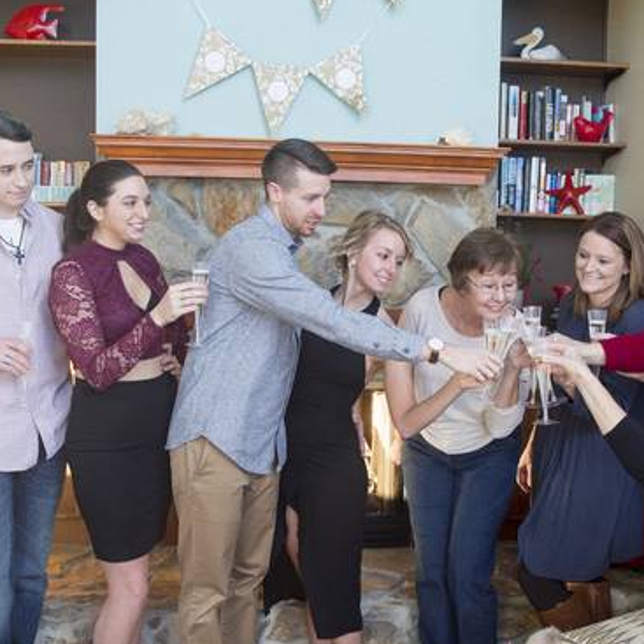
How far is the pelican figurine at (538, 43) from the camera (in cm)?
486.7
